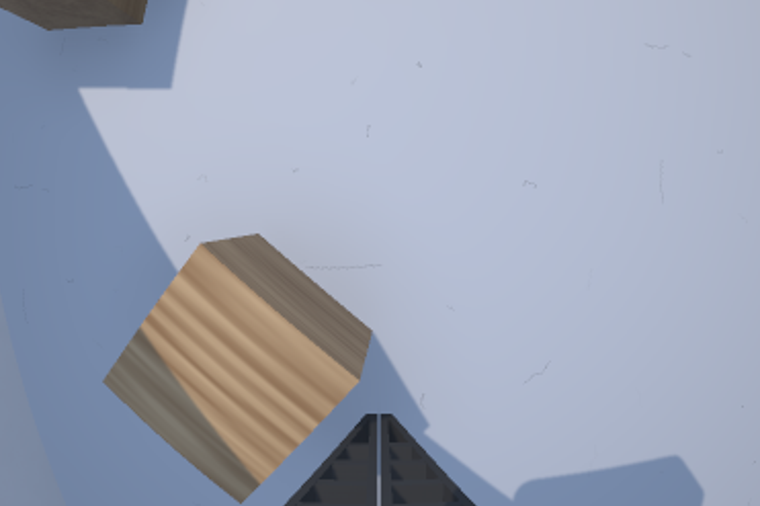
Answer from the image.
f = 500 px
[request] What offset, measured in the gripper's frame, separates the fingertips from pixel [433, 144]?
[reply] Right by 1.7 cm; up by 8.6 cm; forward by 2.4 cm.
[request] Identify whether the end effector should move up or down in the wrist image to point at the cube at [240, 361].
[reply] Up.
[request] Where does pixel [607, 449] sit relative to the end effector, in its frame, along all three axes?
[reply] Right by 8.2 cm; down by 1.9 cm; forward by 1.9 cm.
[request] Can you confirm the cube at [240, 361] lies to the right of the end effector?
[reply] No.
